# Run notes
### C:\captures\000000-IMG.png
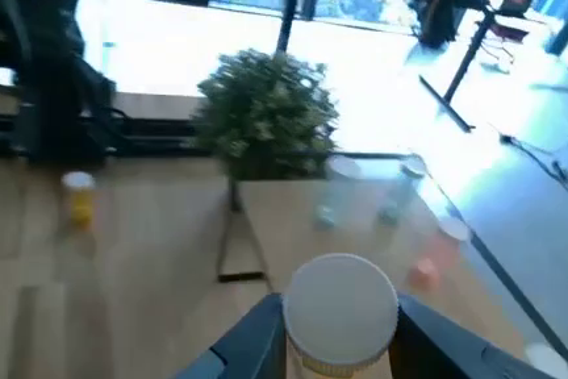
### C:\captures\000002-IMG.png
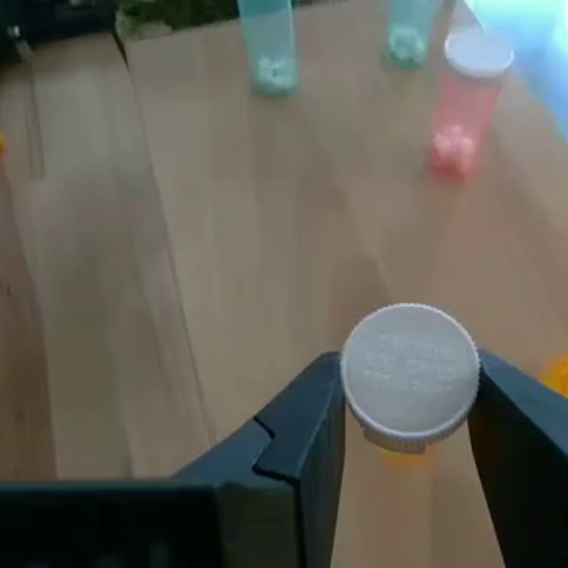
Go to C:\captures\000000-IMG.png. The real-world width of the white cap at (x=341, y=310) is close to 26 mm.
